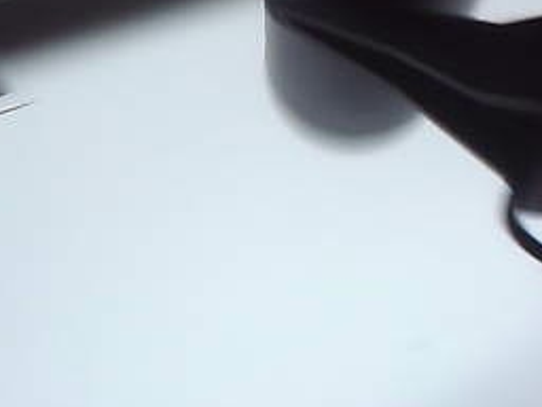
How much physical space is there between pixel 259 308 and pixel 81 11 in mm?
288

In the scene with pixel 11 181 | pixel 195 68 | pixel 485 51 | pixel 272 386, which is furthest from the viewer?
pixel 195 68

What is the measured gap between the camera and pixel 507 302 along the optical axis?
1.614 ft

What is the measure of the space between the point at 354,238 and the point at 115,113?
6.73 inches

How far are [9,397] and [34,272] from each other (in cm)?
7.8

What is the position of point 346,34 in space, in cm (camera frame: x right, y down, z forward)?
(1.8, -4.1, 23.9)

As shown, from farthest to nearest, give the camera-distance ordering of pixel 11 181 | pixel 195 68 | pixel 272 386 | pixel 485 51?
pixel 195 68 → pixel 11 181 → pixel 272 386 → pixel 485 51

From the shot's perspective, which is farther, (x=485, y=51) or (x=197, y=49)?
(x=197, y=49)

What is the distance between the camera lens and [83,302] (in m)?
0.474

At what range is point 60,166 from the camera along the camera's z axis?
54.6 cm

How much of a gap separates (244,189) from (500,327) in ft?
0.520

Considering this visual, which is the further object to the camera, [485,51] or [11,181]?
[11,181]

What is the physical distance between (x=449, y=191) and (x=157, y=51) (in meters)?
0.215

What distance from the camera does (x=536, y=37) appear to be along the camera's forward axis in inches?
8.88

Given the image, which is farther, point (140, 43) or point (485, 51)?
point (140, 43)

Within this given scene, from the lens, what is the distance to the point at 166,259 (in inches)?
19.60

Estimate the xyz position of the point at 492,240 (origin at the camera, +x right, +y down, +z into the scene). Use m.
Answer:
(0.120, 0.020, 0.524)

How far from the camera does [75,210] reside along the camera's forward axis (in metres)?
0.520

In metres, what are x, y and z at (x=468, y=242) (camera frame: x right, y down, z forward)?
(0.107, 0.021, 0.521)

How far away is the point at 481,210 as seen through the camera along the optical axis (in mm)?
541

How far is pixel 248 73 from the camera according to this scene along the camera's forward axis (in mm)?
621

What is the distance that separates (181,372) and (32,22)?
1.016ft

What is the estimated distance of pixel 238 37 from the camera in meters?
0.650
